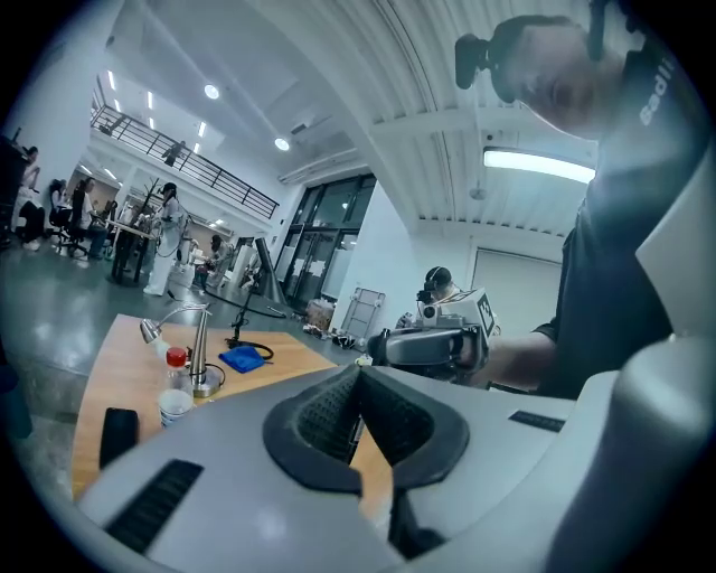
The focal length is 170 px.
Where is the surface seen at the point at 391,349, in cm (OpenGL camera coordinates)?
(3.1, -6.1, -15.3)

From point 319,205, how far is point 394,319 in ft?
13.515

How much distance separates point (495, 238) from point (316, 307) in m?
3.616

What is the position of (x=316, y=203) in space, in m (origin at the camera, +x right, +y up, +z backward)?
(-1.334, 2.584, -4.917)

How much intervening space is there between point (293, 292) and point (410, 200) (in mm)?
3775

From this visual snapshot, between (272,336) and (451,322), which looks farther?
(272,336)

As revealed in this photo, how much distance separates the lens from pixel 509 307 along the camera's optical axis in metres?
2.135

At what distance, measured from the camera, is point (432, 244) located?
2834 millimetres

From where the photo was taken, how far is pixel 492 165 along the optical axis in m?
1.050

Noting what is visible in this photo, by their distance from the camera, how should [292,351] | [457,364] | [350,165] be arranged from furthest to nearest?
[350,165] > [292,351] > [457,364]

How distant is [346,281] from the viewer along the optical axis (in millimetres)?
3465

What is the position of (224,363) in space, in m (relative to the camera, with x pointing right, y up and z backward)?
(-0.511, -0.297, -0.510)

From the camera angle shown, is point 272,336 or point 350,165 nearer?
point 272,336

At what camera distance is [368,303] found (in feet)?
10.381

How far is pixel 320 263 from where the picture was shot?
4.389 m

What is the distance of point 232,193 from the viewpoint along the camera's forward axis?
4.039 metres

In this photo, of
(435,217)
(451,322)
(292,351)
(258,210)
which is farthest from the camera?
(258,210)

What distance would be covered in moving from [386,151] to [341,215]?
2.902 m

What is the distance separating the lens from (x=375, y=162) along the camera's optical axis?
5.393 feet

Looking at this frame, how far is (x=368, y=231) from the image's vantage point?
11.406ft

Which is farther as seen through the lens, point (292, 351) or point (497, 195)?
point (497, 195)

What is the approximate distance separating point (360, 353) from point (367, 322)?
0.581 metres

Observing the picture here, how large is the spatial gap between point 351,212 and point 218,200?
398.0cm
